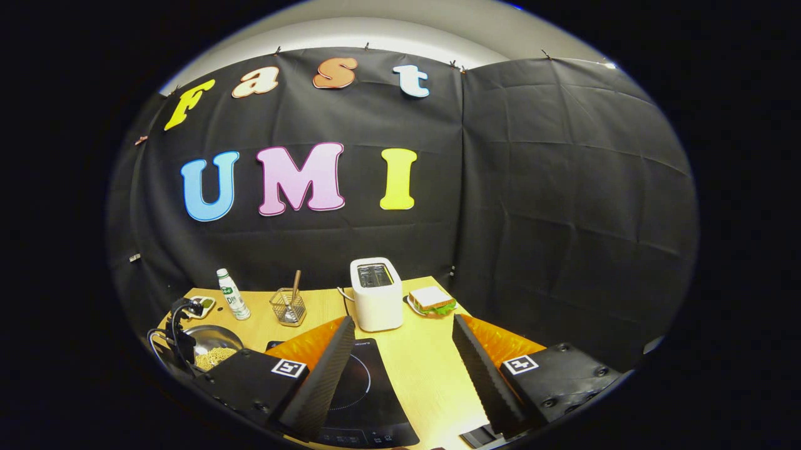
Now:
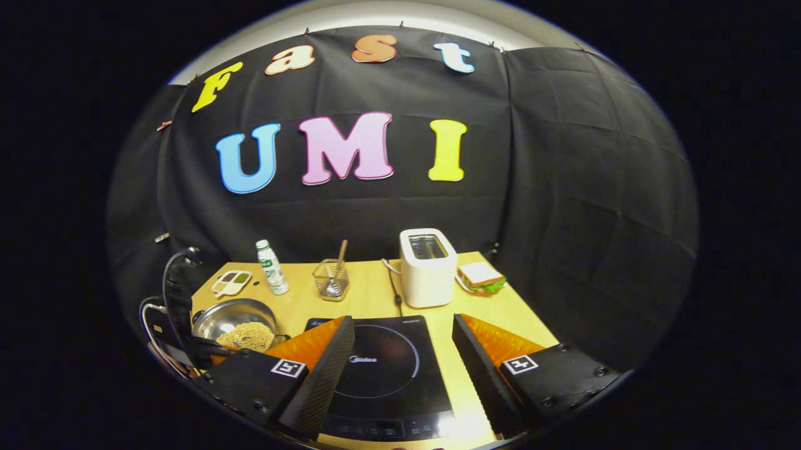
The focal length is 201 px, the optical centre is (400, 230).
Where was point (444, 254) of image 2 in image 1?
[391, 281]
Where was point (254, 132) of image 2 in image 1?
[215, 159]
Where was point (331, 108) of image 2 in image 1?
[287, 138]
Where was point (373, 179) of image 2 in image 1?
[326, 210]
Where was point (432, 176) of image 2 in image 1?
[383, 206]
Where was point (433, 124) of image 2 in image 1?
[384, 153]
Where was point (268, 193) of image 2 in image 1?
[227, 222]
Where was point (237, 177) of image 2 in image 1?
[199, 205]
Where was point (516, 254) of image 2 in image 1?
[472, 275]
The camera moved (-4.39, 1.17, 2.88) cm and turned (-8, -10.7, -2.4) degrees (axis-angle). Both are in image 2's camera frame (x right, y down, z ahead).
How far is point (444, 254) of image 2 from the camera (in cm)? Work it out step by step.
In image 1: (391, 281)
Lens distortion: too large to triangulate
Depth by eye ≈ 49.4 cm
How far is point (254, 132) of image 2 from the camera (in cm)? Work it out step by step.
In image 1: (215, 159)
Lens distortion: too large to triangulate
Depth by eye ≈ 57.4 cm
